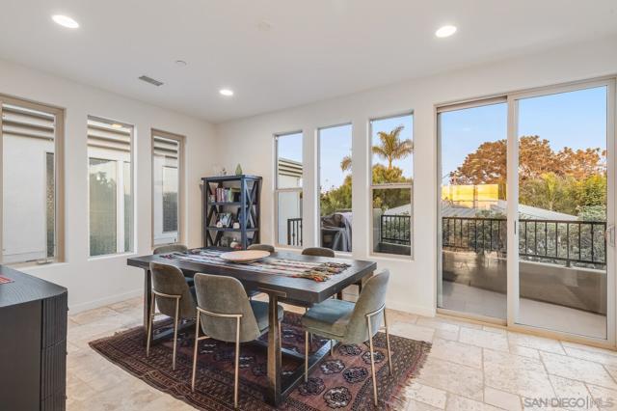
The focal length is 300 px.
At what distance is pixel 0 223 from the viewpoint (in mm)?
3178

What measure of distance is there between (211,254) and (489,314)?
122 inches

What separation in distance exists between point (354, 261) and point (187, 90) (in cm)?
303

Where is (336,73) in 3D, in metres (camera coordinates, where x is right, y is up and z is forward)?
(0.32, 1.49, 3.44)

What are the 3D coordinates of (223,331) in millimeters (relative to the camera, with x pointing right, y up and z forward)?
(-571, -842, 2035)

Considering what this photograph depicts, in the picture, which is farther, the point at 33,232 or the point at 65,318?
the point at 33,232

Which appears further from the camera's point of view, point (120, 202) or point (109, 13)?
point (120, 202)

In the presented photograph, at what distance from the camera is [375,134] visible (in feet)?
13.1

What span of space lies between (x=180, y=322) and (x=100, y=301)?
1367 millimetres

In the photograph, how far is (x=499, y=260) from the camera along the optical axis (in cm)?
331

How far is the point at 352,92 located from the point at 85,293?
13.8 feet

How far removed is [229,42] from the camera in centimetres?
279

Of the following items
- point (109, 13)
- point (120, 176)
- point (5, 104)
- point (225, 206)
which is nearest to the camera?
point (109, 13)

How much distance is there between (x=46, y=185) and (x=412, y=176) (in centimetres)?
432

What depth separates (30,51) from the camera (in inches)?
115

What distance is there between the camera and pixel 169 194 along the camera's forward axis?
4.88 m

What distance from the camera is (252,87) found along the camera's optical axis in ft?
12.6

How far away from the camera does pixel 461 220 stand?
11.5ft

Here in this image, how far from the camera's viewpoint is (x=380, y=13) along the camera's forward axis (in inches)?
93.2

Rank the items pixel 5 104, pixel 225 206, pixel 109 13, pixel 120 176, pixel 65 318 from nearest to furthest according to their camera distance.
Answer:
pixel 65 318, pixel 109 13, pixel 5 104, pixel 120 176, pixel 225 206

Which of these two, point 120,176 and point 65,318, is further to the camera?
point 120,176

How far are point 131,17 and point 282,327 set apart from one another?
3.11 metres

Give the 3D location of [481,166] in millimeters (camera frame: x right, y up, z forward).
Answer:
(1925, 434, 3385)
